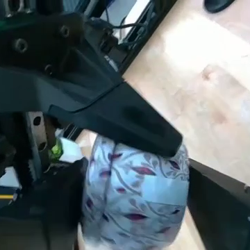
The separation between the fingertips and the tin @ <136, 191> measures 3 cm.
